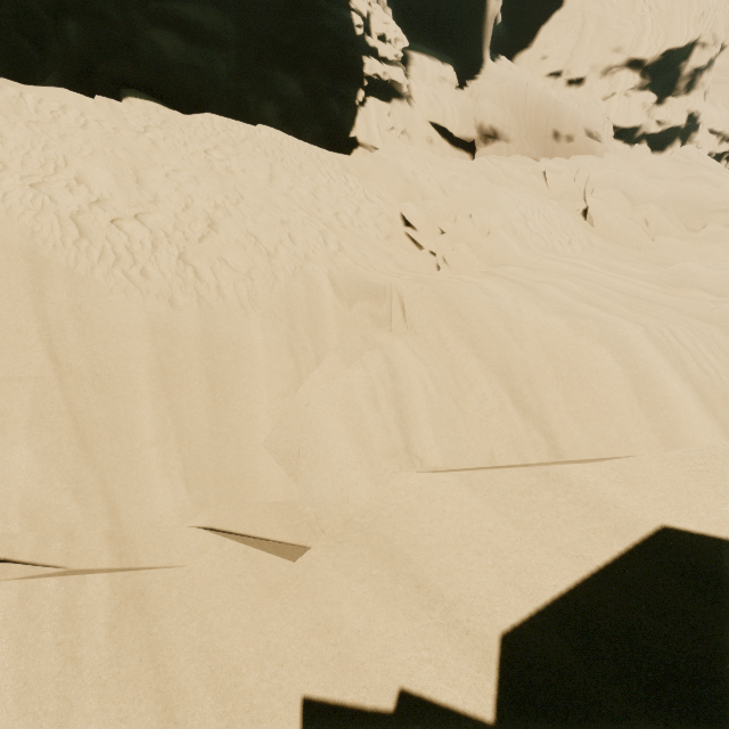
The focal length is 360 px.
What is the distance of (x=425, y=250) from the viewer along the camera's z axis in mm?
10680

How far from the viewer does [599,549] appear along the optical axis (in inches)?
92.1

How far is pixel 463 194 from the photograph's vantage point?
10.9 m

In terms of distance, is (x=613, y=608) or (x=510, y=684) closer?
(x=510, y=684)

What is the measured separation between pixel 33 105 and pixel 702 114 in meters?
55.2

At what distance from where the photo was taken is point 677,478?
2.55 metres

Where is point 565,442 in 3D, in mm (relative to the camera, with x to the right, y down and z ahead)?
(2540, 986, 4605)

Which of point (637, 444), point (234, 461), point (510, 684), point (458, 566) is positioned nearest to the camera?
point (510, 684)

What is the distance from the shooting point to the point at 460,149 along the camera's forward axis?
81.0 feet

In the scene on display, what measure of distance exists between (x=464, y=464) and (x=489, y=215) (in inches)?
287

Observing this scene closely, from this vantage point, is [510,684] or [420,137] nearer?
[510,684]

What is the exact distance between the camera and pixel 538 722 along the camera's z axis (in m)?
1.83

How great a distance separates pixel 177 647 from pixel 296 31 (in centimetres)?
2277

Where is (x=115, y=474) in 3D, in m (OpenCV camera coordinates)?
(-3.57, 1.58, 5.23)

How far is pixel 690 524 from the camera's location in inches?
90.7

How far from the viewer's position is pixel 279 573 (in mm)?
3035

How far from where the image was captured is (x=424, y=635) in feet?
7.36

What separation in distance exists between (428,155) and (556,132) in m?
18.6

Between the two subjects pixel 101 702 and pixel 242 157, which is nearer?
pixel 101 702

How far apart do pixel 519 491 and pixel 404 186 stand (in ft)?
39.6

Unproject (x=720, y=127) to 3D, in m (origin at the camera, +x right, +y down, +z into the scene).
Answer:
(39.95, -26.65, 40.91)

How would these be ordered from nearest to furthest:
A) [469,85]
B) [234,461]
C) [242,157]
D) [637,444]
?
[637,444] → [234,461] → [242,157] → [469,85]

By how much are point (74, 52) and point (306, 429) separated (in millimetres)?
16207
